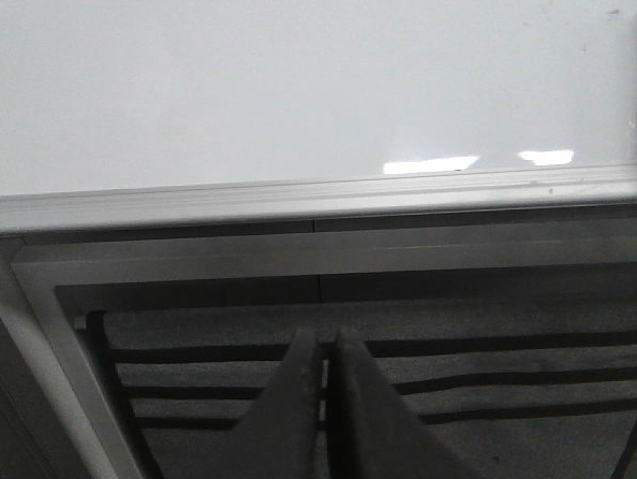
Could you tell me how far apart pixel x=340, y=186 and pixel x=164, y=475 really are? Round it.
About 0.36m apart.

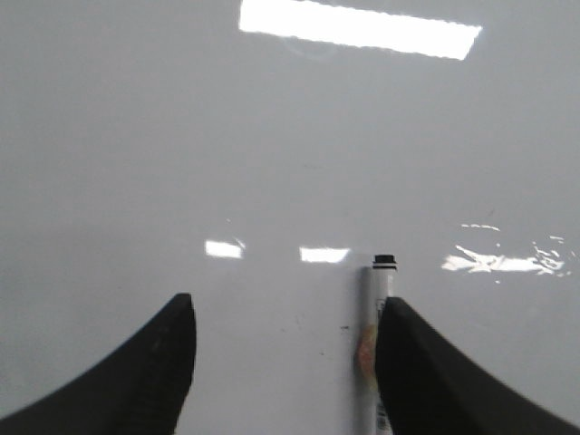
Could you tell me how far apart pixel x=545, y=380 and pixel x=27, y=305 really are? Round it.
About 0.36m apart.

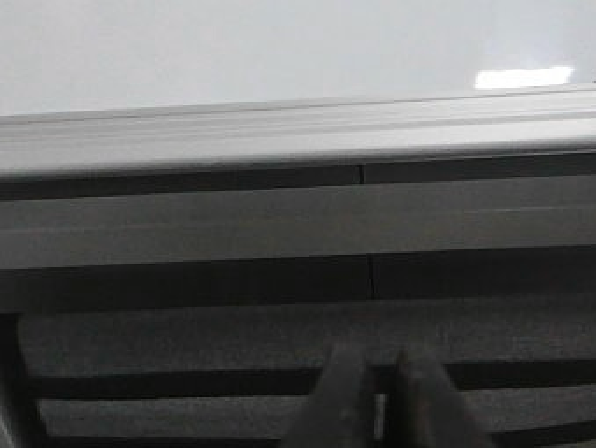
Could you tell me how far apart pixel x=317, y=115 and pixel x=438, y=36 really are? Round it.
About 0.05m apart.

